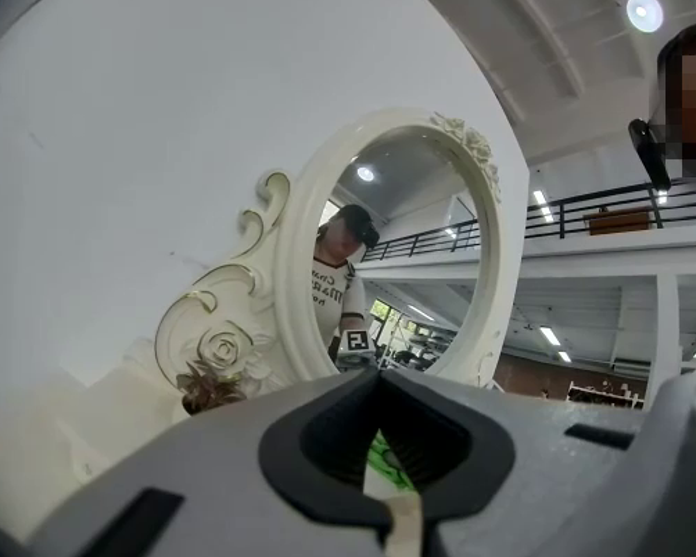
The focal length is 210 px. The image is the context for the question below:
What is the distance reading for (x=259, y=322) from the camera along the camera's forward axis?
25.7cm

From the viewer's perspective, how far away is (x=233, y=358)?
0.23 meters

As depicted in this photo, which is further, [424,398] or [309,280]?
[309,280]

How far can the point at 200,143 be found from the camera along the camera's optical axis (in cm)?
23.4

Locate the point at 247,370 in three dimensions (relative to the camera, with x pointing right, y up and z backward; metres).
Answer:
(-0.129, -0.117, -0.248)

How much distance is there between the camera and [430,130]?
1.212 ft

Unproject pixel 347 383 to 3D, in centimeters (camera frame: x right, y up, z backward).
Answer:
(-0.1, -5.0, -9.5)

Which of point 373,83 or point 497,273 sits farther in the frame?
point 497,273

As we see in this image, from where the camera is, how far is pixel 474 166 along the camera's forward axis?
437 millimetres

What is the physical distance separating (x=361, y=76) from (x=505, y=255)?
57.0 cm

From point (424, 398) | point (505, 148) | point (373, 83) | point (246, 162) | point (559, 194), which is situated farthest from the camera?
point (559, 194)

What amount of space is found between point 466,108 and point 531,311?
4345 mm

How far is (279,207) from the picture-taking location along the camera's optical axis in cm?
26.0

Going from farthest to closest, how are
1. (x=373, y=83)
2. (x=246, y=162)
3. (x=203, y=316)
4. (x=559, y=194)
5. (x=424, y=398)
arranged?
(x=559, y=194)
(x=373, y=83)
(x=246, y=162)
(x=203, y=316)
(x=424, y=398)

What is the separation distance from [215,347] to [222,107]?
1.079 ft

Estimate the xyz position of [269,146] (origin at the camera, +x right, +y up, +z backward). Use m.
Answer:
(-0.121, 0.193, -0.273)

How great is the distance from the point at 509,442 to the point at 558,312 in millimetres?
4604

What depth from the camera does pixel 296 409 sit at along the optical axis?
0.07 metres

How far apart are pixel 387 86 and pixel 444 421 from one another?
549 mm

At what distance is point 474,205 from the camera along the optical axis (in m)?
0.50

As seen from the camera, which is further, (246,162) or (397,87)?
(397,87)

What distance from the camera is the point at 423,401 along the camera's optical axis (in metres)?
0.07

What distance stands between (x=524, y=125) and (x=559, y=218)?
2.54 metres
